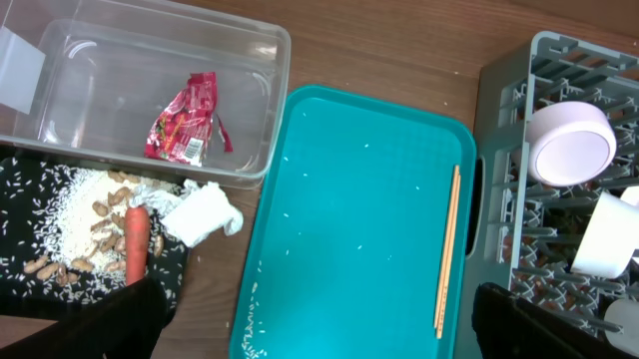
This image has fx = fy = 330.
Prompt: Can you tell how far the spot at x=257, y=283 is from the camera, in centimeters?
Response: Approximately 43.5 centimeters

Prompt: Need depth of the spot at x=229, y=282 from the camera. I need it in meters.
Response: Approximately 0.435 meters

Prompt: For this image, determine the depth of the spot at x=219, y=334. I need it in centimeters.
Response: Approximately 42.4 centimeters

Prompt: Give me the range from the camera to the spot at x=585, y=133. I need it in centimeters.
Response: Approximately 39.9 centimeters

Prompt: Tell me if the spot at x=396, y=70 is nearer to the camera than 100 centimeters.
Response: Yes

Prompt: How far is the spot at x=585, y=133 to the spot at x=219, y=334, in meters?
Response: Approximately 0.532 meters

